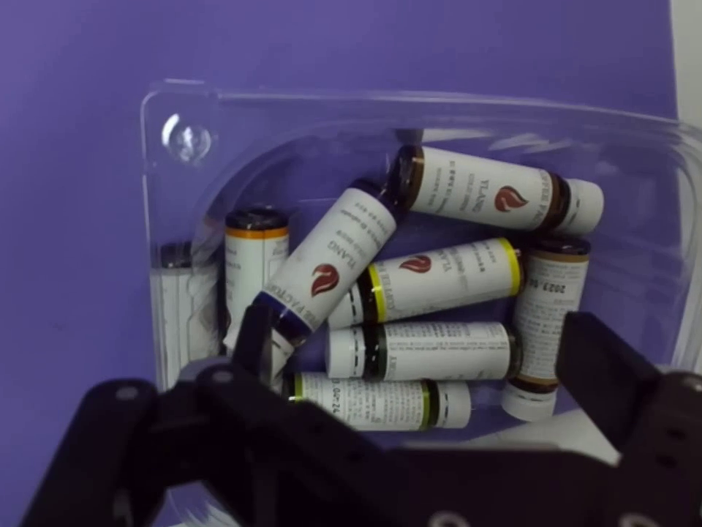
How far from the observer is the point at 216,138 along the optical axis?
0.650 feet

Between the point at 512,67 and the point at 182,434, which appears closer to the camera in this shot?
the point at 182,434

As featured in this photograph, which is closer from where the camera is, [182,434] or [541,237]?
[182,434]

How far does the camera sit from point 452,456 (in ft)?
0.313

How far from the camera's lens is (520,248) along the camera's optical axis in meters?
0.217

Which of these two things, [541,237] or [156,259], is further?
[541,237]

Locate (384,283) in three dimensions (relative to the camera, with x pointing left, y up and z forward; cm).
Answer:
(-1.2, -0.8, 20.2)

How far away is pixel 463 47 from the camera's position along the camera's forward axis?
204 millimetres

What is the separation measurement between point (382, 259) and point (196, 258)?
0.241 feet

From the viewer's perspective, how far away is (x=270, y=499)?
0.097 meters

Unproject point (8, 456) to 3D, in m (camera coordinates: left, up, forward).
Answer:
(0.148, -0.083, 0.222)

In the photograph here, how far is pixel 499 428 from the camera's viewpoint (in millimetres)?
252

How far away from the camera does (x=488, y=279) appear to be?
20.5 centimetres

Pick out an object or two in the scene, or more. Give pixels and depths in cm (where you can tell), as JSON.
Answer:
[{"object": "yellow-banded bottle", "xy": [443, 279], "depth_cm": 20.4}, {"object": "dark-banded bottle", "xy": [443, 353], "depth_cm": 21.3}, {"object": "clear plastic container", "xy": [431, 102]}]

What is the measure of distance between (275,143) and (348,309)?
6.9 centimetres

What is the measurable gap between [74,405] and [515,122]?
0.212m

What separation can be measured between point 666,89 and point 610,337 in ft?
0.433

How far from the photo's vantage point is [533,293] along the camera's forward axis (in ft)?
0.708
